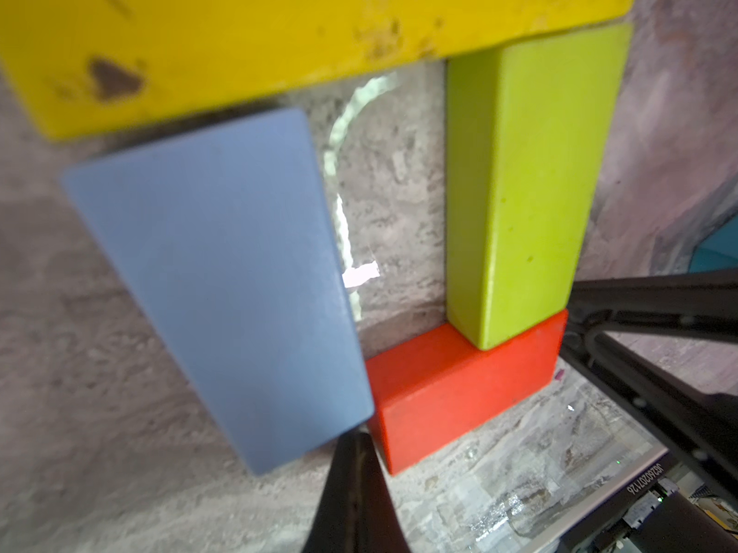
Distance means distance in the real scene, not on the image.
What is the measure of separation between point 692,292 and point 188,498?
0.138 metres

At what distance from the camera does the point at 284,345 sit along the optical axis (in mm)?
52

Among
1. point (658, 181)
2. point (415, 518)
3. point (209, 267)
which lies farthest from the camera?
point (415, 518)

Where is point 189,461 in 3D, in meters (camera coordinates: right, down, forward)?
(-0.043, 0.042, 0.073)

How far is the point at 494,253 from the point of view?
0.215ft

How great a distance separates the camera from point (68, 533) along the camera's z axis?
6.7 centimetres

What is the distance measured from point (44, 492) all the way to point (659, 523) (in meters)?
0.430

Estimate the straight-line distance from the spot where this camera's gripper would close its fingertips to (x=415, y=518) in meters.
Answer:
0.071

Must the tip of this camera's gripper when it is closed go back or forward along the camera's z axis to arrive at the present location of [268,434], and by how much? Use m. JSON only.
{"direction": "back", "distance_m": 0.036}

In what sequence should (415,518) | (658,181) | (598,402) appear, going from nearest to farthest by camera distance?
1. (658,181)
2. (415,518)
3. (598,402)

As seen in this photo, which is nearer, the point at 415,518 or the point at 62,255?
the point at 62,255

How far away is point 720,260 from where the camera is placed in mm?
139

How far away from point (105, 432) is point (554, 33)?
107 millimetres

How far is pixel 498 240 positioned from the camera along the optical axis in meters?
0.064

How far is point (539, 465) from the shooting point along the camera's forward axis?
0.588 ft

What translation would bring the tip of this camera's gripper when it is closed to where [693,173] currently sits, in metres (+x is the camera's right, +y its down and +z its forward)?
(0.121, -0.084, 0.021)

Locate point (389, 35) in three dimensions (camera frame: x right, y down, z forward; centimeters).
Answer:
(0.3, -2.9, 4.0)

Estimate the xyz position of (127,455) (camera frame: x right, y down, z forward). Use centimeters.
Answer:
(-5.2, 3.6, 6.5)

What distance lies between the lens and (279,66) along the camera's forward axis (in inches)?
1.41

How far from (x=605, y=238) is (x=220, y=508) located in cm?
14.4

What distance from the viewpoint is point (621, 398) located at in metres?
0.095

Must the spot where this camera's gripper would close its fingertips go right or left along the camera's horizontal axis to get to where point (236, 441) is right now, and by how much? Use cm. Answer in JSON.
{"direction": "left", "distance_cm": 2.0}

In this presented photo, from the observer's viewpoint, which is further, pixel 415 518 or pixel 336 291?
pixel 415 518

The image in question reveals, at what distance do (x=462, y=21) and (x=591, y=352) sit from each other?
0.093 m

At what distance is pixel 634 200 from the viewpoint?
10.7 cm

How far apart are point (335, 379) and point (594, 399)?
17.3cm
